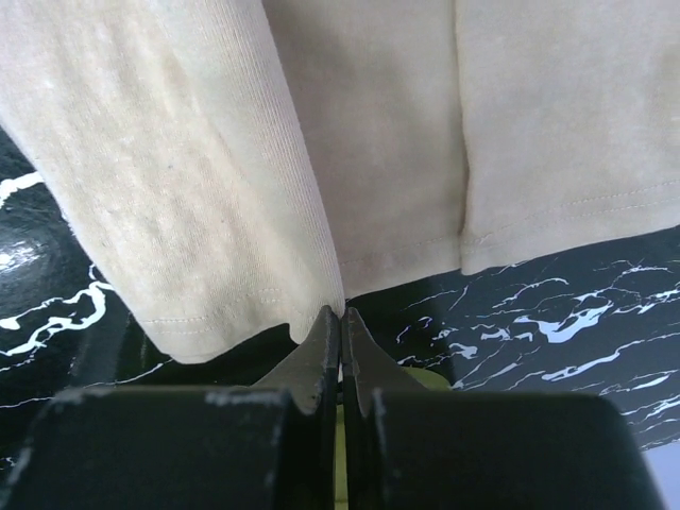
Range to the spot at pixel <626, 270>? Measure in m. Around 0.213 m.
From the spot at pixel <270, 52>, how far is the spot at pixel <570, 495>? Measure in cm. Around 11.0 cm.
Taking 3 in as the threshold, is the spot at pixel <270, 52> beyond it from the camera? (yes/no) Yes.
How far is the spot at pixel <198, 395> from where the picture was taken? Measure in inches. Around 1.3 in.
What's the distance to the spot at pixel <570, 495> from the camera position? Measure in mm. Around 29 mm.
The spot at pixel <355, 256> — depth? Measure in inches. Around 6.8 in.
